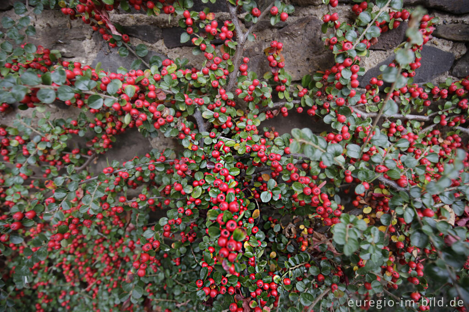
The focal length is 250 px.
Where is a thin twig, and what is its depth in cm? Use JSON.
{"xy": [278, 105], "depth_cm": 31.7}
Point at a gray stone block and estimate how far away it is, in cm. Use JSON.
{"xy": [425, 72], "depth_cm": 31.6}
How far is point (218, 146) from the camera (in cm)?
26.3
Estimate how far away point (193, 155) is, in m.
0.272
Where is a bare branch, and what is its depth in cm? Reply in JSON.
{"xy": [396, 115], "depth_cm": 31.8}
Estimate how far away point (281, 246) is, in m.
0.297
